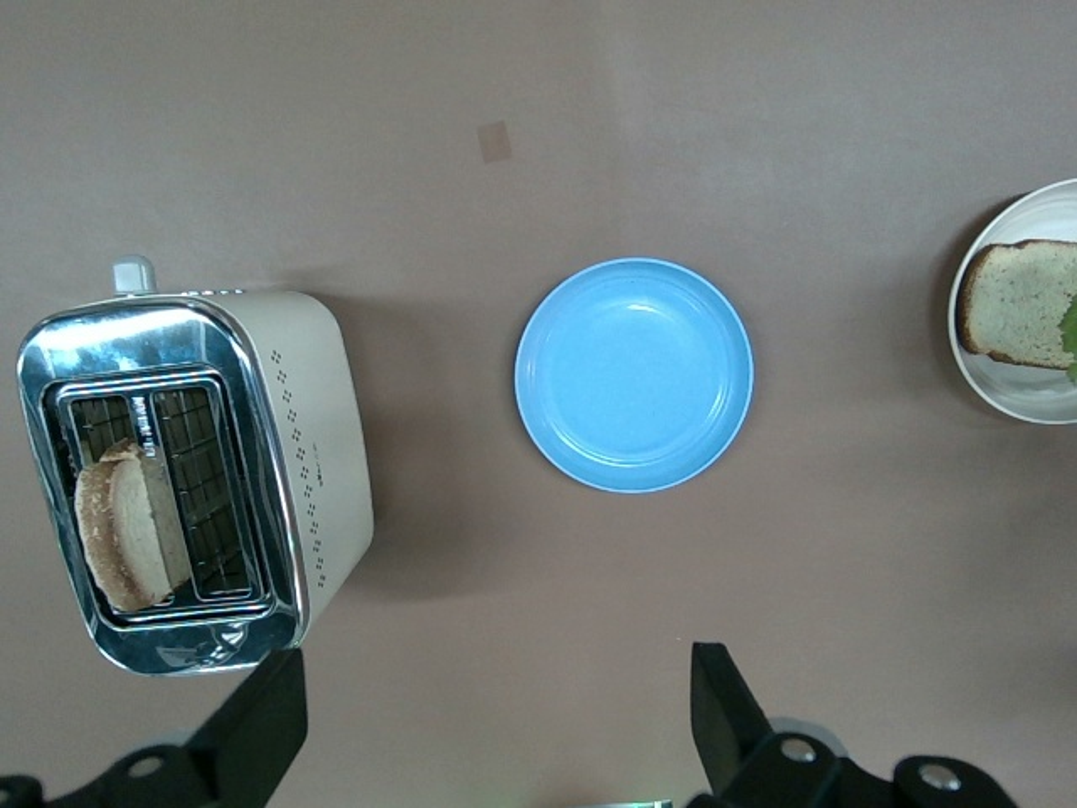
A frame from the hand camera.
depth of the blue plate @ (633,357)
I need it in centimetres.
55.5 cm

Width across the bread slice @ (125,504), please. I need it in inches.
2.3 in

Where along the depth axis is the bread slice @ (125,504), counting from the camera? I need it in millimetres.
381 mm

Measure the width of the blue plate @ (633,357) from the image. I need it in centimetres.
19.9 cm

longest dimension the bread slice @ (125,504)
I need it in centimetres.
9.8 cm

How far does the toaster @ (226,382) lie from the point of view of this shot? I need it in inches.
15.5 in

